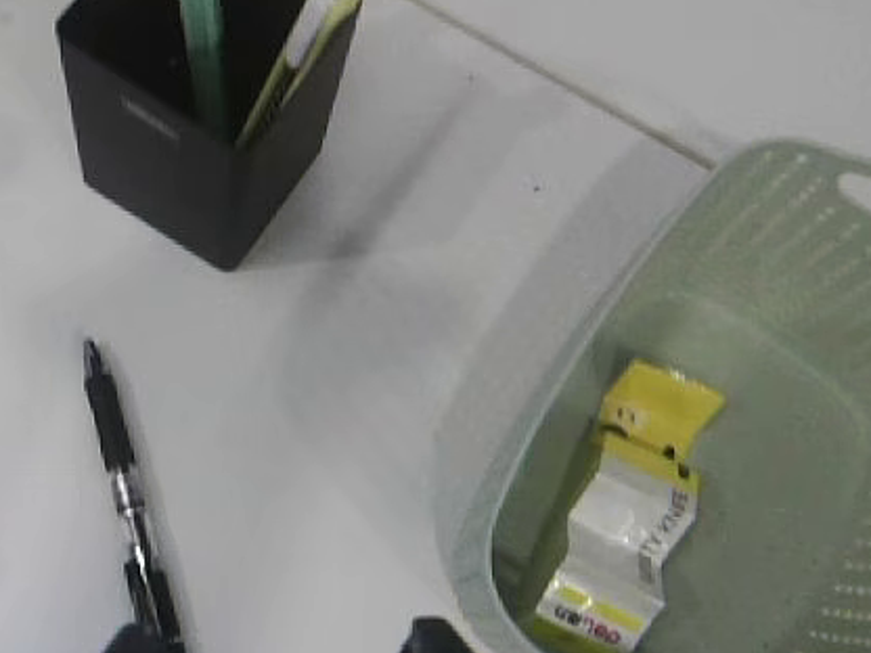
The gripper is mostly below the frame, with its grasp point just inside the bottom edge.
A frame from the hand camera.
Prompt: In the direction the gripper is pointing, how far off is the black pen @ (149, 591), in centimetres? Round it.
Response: approximately 22 cm

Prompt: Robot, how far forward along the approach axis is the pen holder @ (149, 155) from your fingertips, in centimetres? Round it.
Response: approximately 27 cm

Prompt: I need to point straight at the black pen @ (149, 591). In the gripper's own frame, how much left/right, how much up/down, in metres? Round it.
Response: 0.04 m to the left / 0.13 m down

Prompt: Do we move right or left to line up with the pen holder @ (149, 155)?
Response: left

